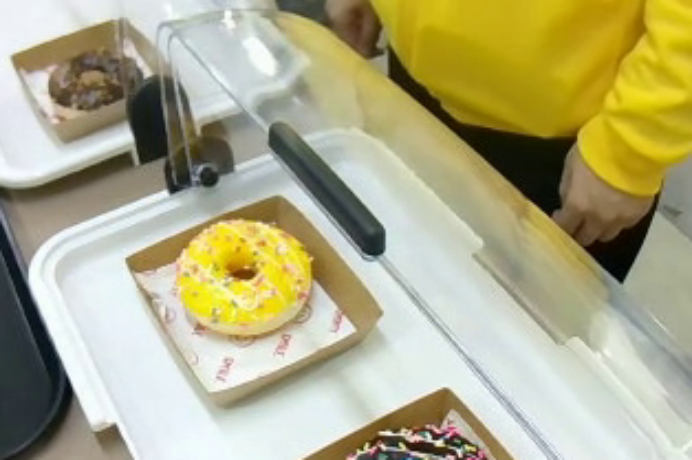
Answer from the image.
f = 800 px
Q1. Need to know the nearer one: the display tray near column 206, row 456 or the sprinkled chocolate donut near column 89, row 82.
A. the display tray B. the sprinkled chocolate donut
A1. A. the display tray

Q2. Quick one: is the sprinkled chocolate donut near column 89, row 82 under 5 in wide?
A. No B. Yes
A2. B. Yes

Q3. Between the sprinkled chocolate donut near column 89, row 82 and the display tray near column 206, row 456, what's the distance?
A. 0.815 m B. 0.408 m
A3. B. 0.408 m

